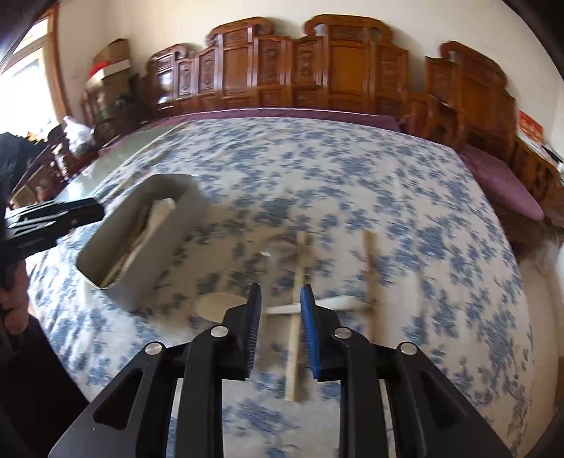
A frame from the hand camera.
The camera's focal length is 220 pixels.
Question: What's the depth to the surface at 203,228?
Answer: 293 mm.

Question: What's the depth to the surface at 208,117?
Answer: 1155 mm.

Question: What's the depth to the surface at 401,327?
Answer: 179 mm.

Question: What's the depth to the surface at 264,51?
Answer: 973 mm.

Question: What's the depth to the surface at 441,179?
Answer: 356 mm.

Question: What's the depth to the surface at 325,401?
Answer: 142 mm.

